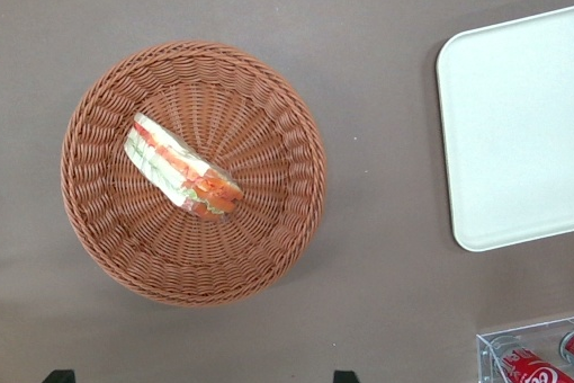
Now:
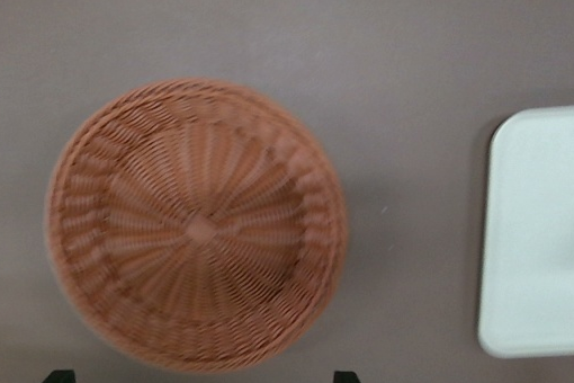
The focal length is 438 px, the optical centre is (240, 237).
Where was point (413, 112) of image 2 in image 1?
[366, 48]
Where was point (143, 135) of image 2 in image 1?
[136, 102]
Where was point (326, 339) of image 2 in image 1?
[323, 263]
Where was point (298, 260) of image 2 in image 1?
[288, 193]
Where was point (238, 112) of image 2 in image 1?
[216, 67]
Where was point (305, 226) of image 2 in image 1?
[289, 161]
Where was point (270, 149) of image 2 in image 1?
[249, 96]
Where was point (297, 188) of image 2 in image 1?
[278, 127]
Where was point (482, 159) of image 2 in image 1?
[431, 80]
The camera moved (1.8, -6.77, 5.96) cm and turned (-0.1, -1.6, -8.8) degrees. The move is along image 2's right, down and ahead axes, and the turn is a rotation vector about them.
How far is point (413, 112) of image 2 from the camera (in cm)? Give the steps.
In image 1: (366, 48)
Lens distortion: small
With the camera's turn undone = (366, 48) rotated by (0.1, 1.6, 8.8) degrees = (407, 68)
Shift in y = 68 - 112 = -44 px
Pixels from centre = 68 - 237 = -169 px
Depth = (focal length · move down - pixels from centre · move ahead) / shift = (438 · (-6.77) - (-169) · 5.96) / (-44) = (-2965.26 - (-1007.24)) / (-44) = -1958.02 / (-44) = 44.5 cm
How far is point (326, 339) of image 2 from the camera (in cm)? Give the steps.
In image 1: (323, 263)
Lens distortion: small
With the camera's turn undone = (323, 263) rotated by (0.1, 1.6, 8.8) degrees = (331, 276)
Shift in y = 276 - 339 = -63 px
Pixels from centre = 276 - 237 = 39 px
Depth = (focal length · move down - pixels from centre · move ahead) / shift = (438 · (-6.77) - 39 · 5.96) / (-63) = (-2965.26 - 232.44) / (-63) = -3197.7 / (-63) = 50.8 cm
